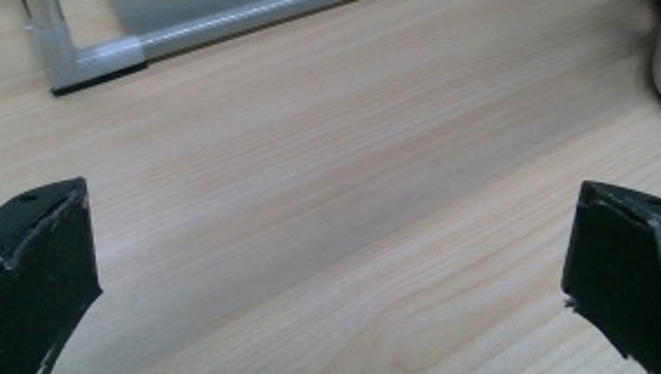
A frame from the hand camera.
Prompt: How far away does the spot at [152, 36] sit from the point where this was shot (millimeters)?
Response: 182 mm

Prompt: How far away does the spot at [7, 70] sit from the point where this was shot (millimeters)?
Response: 175 mm

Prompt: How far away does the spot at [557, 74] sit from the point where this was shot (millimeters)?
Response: 217 mm

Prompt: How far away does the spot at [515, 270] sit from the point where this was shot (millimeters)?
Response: 156 mm

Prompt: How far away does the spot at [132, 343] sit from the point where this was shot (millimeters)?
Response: 125 mm

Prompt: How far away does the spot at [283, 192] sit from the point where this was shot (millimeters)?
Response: 160 mm

